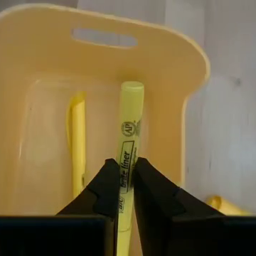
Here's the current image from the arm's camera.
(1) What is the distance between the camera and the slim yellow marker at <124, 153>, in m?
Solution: 0.098
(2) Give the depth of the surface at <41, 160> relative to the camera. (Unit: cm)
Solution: 19.0
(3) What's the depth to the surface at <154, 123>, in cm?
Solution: 21.2
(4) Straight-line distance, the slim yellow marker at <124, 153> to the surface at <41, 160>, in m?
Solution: 0.118
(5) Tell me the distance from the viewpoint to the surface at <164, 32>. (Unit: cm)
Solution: 15.9
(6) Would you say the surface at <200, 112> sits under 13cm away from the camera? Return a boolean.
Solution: false
